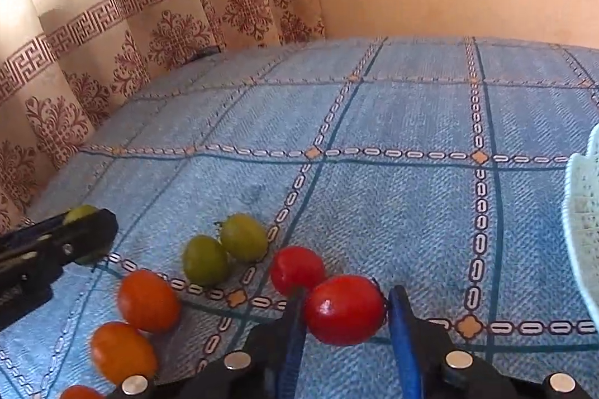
Query: If the camera rolled a half turn around its lens axis, which side of the image would the orange fruit at (x=148, y=302) be on, left or right?
Result: right
Query: Facing the camera, which way do I nudge the orange fruit at (x=148, y=302) so it gets nearer the green tomato at (x=241, y=234), my right or left?
Result: left
Query: Scanning this photo from top to bottom, which do you reach first, the orange fruit at (x=148, y=302) or the green tomato at (x=241, y=234)?
Result: the green tomato
Query: Wiping the photo from its left edge toward its right edge, which gets reached sooner, the green tomato at (x=241, y=234) or the red tomato at (x=343, y=309)?
Result: the green tomato
Query: If a depth map placed the red tomato at (x=343, y=309) at the distance where the green tomato at (x=241, y=234) really is, would the mapped distance for the red tomato at (x=343, y=309) be too high or too low?
Result: too high
Query: If the gripper traveled in a straight line from the camera to each object, which trip would be longer, the red tomato at (x=343, y=309) or the green tomato at (x=241, y=234)?
Result: the green tomato
